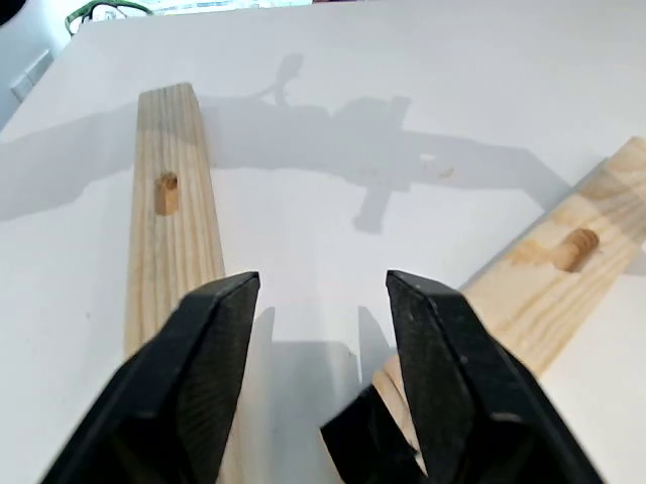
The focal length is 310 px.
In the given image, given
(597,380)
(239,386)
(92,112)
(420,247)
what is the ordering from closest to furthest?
(239,386)
(597,380)
(420,247)
(92,112)

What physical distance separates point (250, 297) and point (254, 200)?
10.9cm

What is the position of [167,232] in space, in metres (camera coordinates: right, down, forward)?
(-0.081, -0.015, 0.160)

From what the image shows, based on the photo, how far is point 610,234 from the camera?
160 millimetres

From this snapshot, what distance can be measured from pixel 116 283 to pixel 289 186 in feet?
0.36

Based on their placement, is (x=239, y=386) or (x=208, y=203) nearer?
(x=239, y=386)

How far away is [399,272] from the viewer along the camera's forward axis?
3.75 inches

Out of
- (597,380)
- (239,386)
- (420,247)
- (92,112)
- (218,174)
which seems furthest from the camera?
(92,112)

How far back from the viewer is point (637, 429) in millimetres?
113

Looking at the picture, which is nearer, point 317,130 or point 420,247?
point 420,247

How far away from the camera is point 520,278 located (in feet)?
0.48

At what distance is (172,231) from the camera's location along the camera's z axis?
16.0 cm

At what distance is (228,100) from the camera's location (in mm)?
254

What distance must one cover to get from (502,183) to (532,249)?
5.7 cm

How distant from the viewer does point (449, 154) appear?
21.0 cm

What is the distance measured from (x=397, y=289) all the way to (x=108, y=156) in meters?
0.23

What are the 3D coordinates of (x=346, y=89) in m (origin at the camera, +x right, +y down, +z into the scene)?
(0.021, -0.147, 0.264)

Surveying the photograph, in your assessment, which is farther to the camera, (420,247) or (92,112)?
(92,112)

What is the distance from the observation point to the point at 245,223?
17.8 cm

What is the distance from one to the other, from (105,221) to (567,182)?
0.28m

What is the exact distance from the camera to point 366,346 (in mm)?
133

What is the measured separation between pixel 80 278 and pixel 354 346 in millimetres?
144

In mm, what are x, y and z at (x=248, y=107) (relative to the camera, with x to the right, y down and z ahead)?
(-60, -124, 248)
